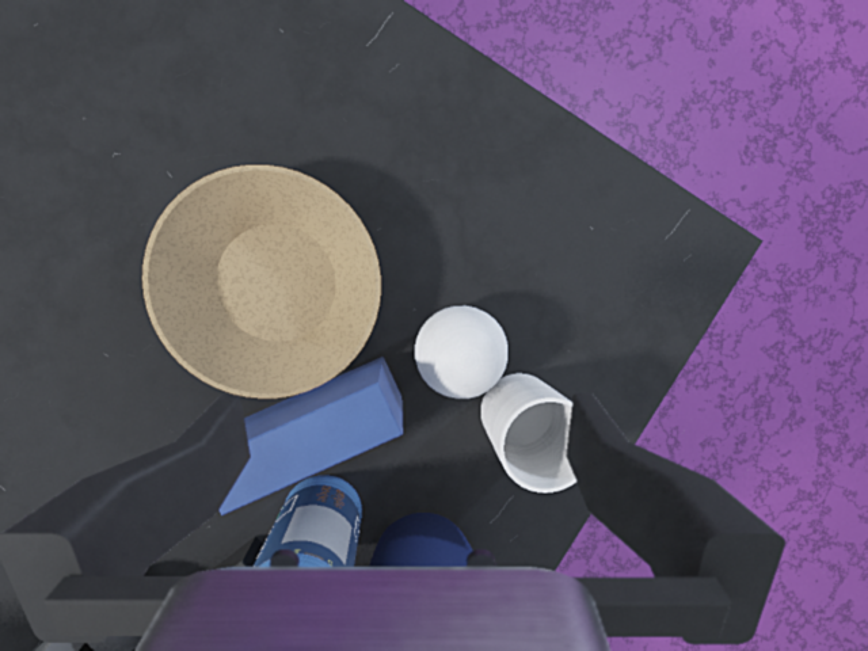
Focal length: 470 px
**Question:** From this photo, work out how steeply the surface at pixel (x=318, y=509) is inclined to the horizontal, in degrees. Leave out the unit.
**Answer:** 90

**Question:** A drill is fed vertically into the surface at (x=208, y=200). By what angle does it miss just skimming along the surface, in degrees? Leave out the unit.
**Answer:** 42

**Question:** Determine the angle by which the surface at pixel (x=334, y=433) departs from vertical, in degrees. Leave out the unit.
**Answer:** 90

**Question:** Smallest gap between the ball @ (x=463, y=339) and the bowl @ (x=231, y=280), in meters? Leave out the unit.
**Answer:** 0.03

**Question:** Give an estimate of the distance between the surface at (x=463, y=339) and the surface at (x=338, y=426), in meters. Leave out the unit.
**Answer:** 0.08

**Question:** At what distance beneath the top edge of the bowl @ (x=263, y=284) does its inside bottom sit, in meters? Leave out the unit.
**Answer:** 0.03

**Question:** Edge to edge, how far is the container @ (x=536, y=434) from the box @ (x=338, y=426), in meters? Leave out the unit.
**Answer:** 0.05

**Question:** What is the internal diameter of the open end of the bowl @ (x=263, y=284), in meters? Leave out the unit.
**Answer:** 0.13

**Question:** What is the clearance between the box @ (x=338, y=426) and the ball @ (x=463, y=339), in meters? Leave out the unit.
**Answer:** 0.02

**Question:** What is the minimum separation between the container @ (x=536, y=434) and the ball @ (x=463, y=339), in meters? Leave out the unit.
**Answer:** 0.01

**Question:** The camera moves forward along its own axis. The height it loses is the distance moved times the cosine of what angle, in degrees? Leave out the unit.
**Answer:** 8

